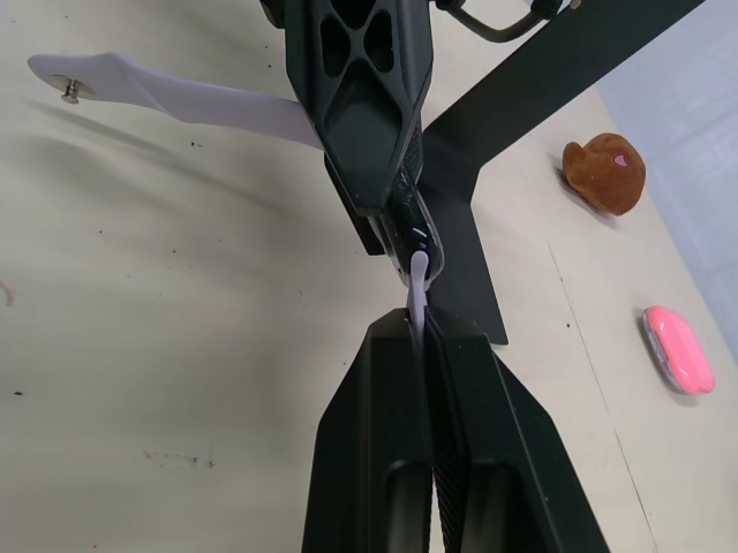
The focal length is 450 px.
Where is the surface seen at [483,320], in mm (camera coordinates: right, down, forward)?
(62, 24, 243)

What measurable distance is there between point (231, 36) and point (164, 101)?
11.3 cm

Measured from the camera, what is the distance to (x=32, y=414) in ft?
0.341

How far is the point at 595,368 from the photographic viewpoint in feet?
1.005

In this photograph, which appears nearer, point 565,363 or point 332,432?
point 332,432

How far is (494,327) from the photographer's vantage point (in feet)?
0.810

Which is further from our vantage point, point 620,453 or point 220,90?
point 620,453

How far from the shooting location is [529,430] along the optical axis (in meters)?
0.064

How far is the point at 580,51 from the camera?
207 millimetres

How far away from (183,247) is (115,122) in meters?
0.050

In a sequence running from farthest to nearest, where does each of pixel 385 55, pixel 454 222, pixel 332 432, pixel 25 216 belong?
pixel 454 222
pixel 25 216
pixel 385 55
pixel 332 432

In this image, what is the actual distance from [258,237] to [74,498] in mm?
97

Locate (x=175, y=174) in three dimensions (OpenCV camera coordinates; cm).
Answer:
(-6.8, -3.6, 15.9)

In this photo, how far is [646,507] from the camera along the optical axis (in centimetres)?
26.4

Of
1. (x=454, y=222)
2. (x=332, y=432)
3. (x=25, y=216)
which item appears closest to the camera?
(x=332, y=432)

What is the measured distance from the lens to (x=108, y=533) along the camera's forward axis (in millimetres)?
103

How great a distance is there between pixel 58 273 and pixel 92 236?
1.5 cm

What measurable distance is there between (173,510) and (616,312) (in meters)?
0.368

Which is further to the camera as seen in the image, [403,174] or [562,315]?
[562,315]

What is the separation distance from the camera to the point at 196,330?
13.8cm

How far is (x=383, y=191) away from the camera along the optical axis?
9.0 cm

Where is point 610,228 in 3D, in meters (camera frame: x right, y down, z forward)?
(0.254, -0.050, 0.473)

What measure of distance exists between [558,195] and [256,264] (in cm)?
33.9
